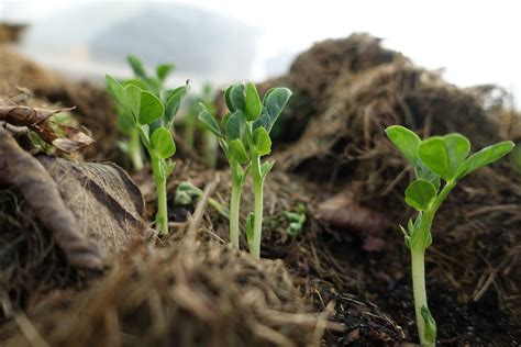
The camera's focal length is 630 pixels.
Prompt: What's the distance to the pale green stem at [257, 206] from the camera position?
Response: 23.0 cm

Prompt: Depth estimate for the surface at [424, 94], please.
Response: 34.0 cm

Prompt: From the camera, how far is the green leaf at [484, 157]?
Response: 20.0 cm

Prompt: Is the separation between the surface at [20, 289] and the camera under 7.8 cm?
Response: No

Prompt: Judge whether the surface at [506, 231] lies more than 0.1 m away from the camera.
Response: Yes

